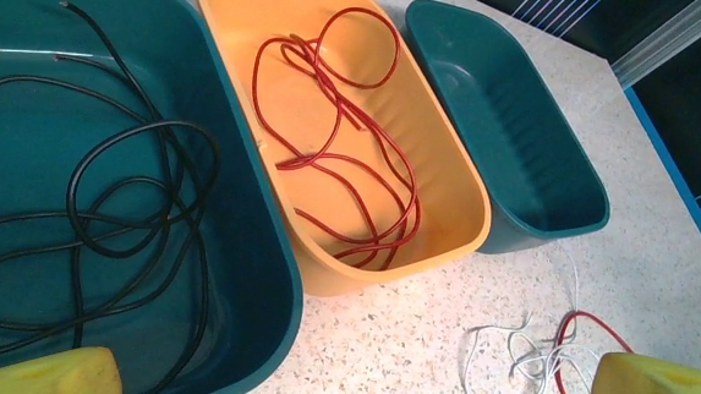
find the forward offset of the orange bin at (253, 1) from the fingertips along the tool axis
(Unit: mm) Number only.
319

Say whether the back teal tray at (22, 141) is less than 170 millimetres from the pincer tips.
Nope

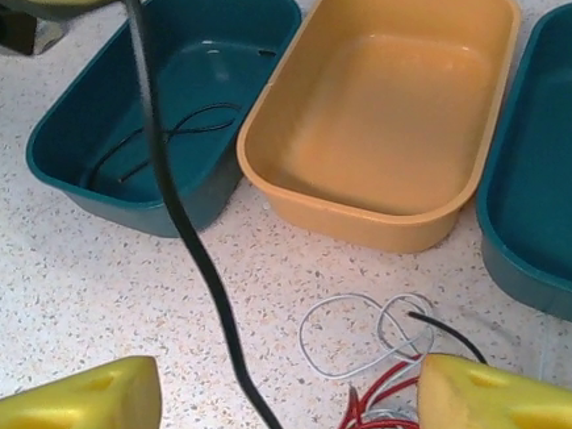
find the forward offset of the orange tray at (364, 138) from the fingertips along the tool axis
(Unit: mm) Number only.
330

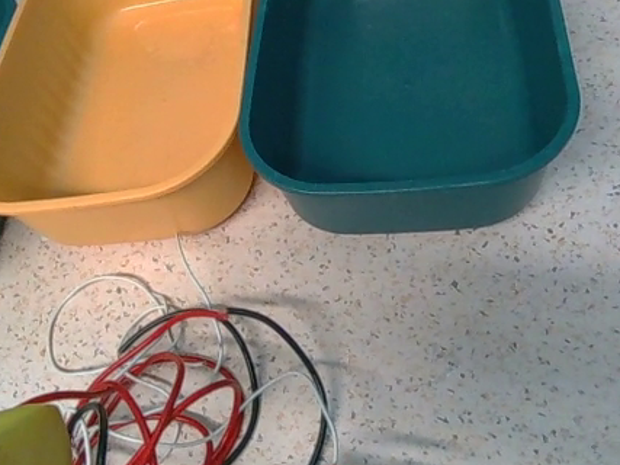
find the forward offset of the yellow bin at (100, 140) from the fingertips along the tool axis
(Unit: mm) Number only.
302

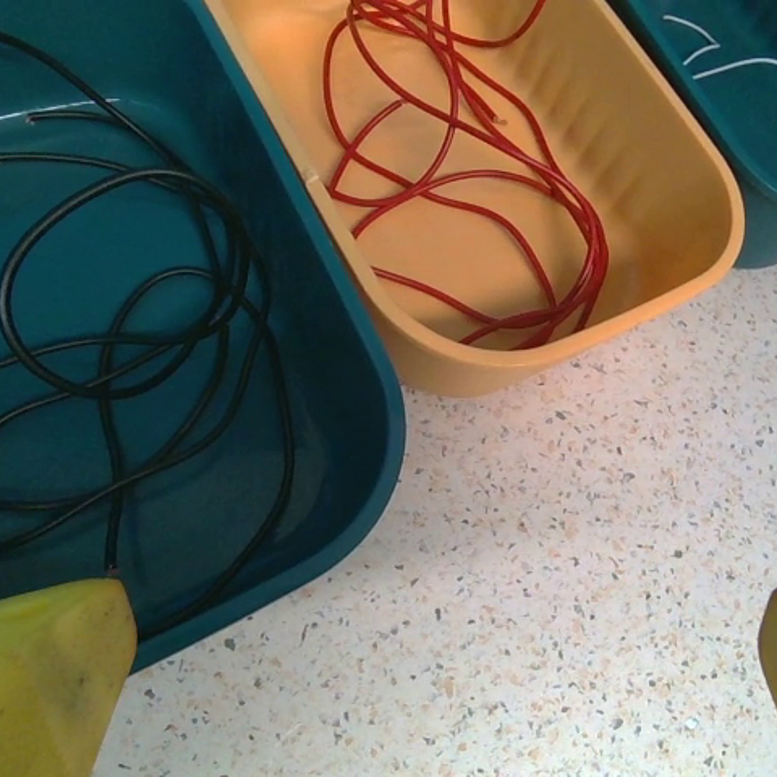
find the forward offset of the yellow bin at (624, 136) from the fingertips along the tool axis
(Unit: mm) Number only.
243

